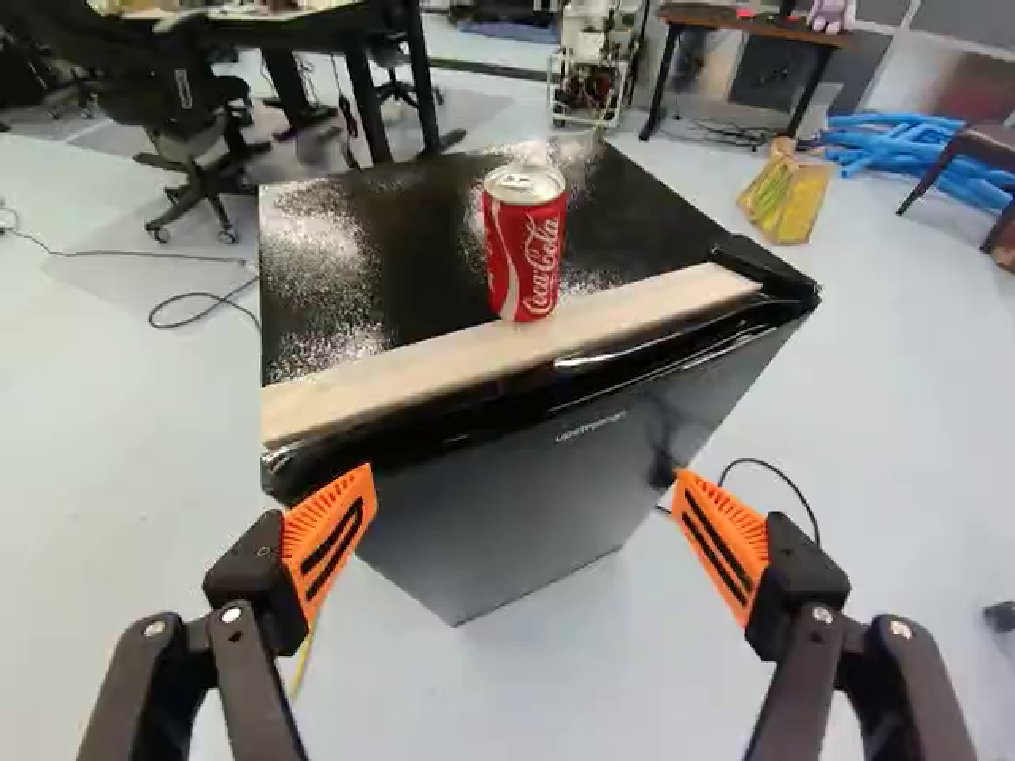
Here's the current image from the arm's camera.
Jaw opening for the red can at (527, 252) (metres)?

0.056m

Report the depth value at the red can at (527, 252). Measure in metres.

0.261m

